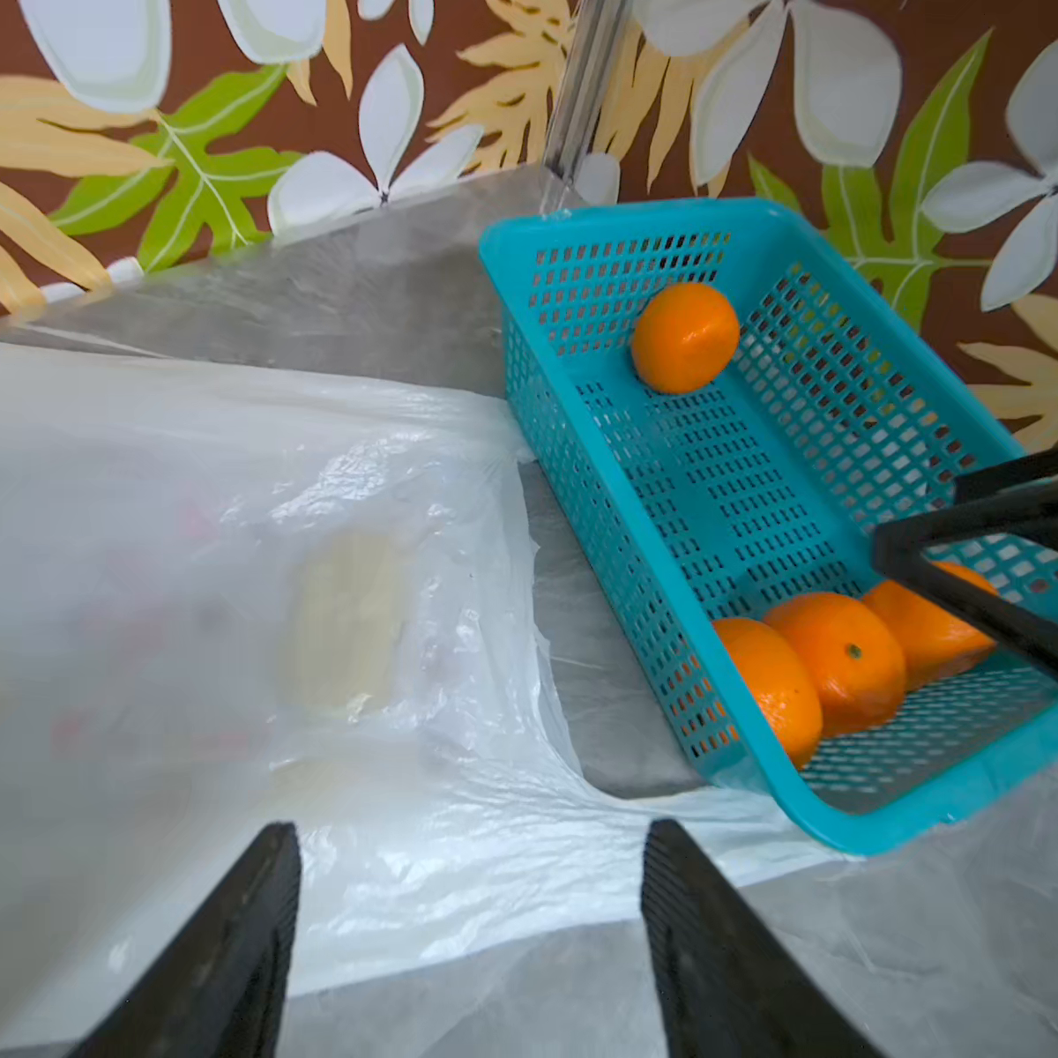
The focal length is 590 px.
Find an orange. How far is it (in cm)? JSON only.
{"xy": [688, 324], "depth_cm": 41.4}
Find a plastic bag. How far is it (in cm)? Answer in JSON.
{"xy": [58, 733], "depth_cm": 27.1}
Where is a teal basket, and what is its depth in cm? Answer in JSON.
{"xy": [729, 490], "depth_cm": 42.5}
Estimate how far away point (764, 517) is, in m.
0.42
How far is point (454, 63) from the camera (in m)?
0.51
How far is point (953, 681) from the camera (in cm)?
34.1
